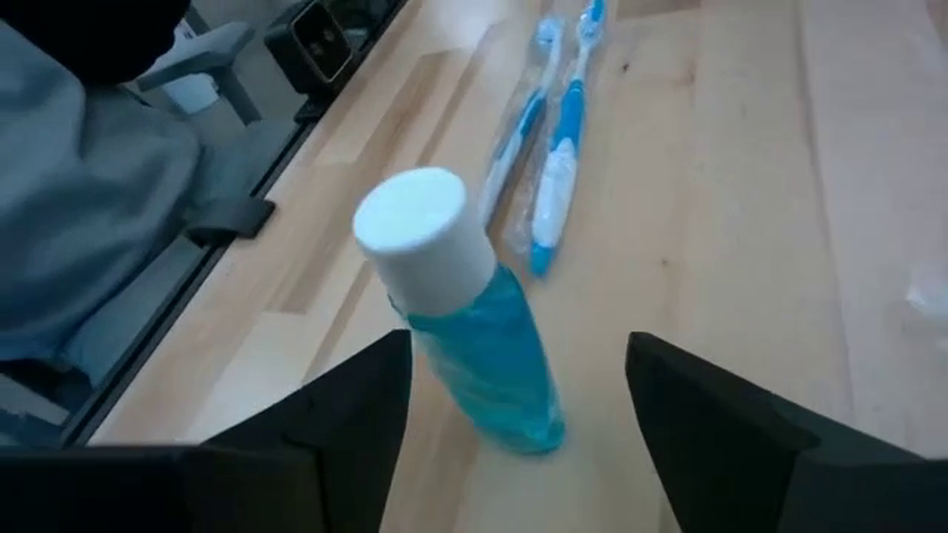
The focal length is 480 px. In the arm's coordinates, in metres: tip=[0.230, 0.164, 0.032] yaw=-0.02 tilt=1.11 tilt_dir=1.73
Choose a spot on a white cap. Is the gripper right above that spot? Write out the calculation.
White cap: at (430, 249)
Where the gripper would land: (521, 350)
Offset right in the picture: about -0.004 m
Offset up in the picture: about -0.004 m
Picture right, in the arm's axes = (cos(yaw), sin(yaw)) = (cos(-0.02), sin(-0.02)) = (1.000, -0.020)
Picture up, in the arm's axes = (-sin(yaw), cos(yaw)) = (0.020, 1.000)
Move = offset right * picture right + offset up * picture up = -0.004 * (1.000, -0.020) + (-0.004) * (0.020, 1.000) = (-0.004, -0.004) m
Target = tip + move = (0.230, 0.164) + (-0.004, -0.004) = (0.226, 0.160) m
Length of the move = sqrt((-0.004)^2 + (-0.004)^2) = 0.006 m
Lined up (within 0.02 m)? 0.006 < 0.02, so yes
